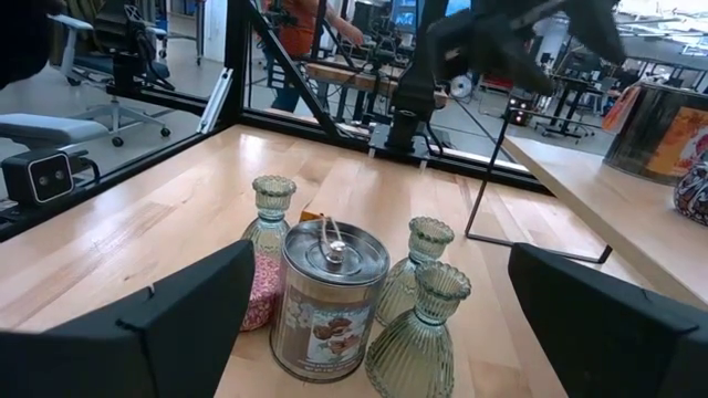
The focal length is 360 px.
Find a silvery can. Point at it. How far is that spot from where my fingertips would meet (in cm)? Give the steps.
Where the fingertips would meet: pixel (387, 260), depth ~ 10.9 cm
Silvery can: pixel (335, 261), depth ~ 23.0 cm
Forward = object depth - fingertip depth = 23.0 - 10.9 = 12.1 cm
Right of the fingertips ~ -2.1 cm
Down from the fingertips ~ 2.1 cm
Total distance = sqrt(forward**2 + right**2 + down**2) = sqrt(12.1**2 + (-2.1)**2 + 2.1**2) = 12.5 cm
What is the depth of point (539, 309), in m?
0.092
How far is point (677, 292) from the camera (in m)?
0.183
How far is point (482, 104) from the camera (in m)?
3.631
